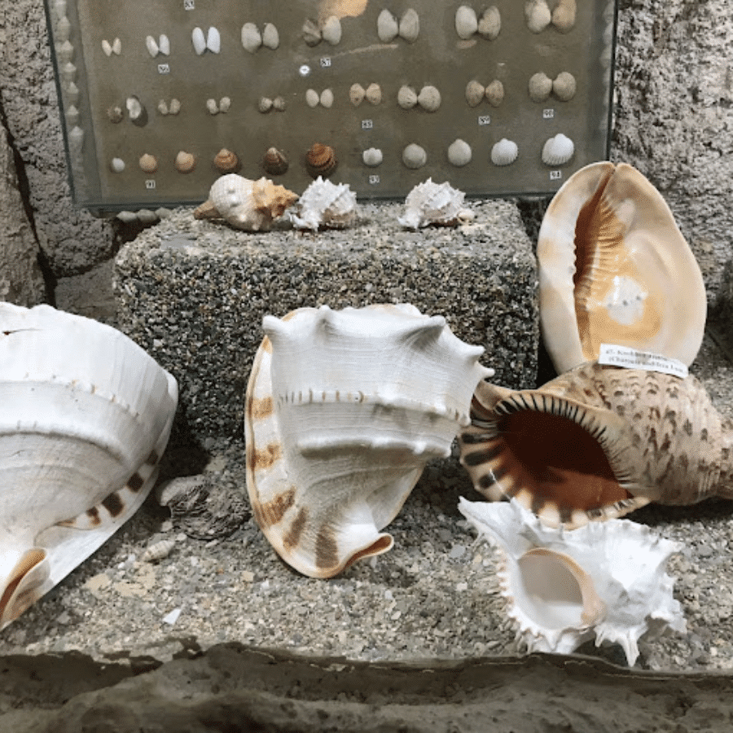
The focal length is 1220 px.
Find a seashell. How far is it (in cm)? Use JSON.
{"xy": [371, 414], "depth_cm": 89.0}
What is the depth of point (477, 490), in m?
1.020
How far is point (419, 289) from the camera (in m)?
1.020
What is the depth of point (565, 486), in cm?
102.4
